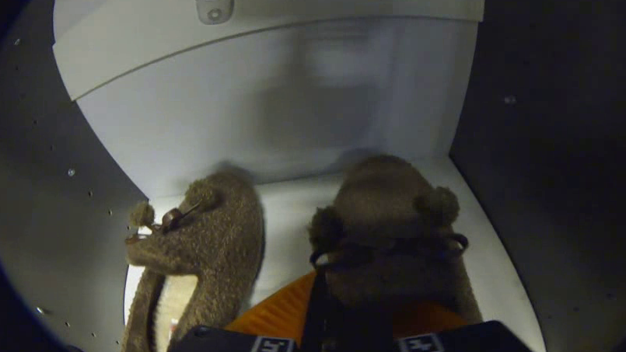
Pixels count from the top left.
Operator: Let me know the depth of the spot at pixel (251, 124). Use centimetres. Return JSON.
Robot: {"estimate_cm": 19.7}
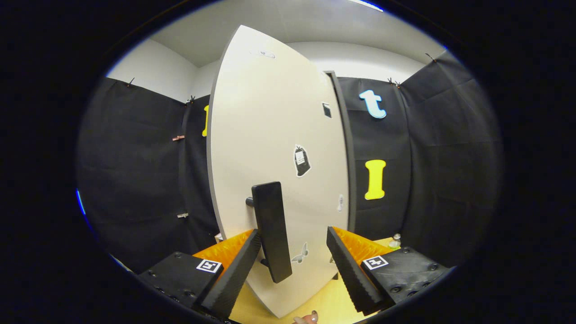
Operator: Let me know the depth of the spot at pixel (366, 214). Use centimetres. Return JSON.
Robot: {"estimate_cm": 88.0}
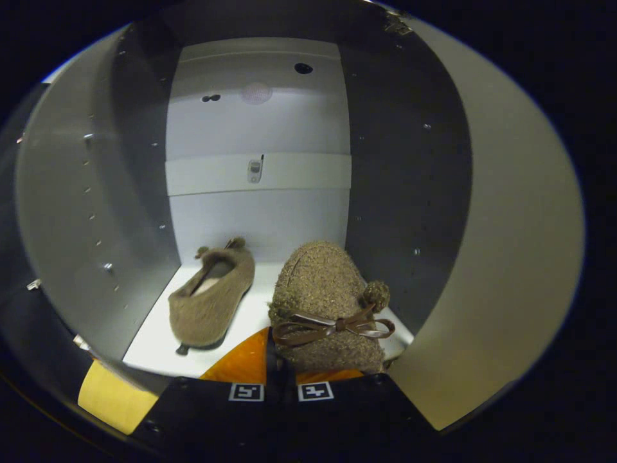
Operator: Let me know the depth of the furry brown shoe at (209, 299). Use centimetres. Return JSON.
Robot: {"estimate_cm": 20.2}
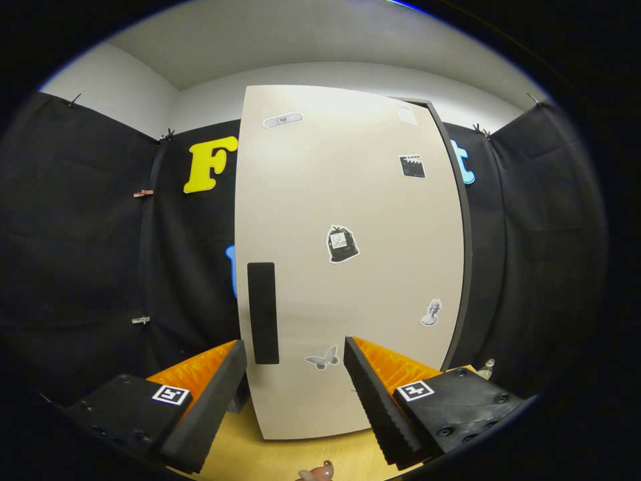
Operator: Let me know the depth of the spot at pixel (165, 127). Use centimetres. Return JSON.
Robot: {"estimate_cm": 93.5}
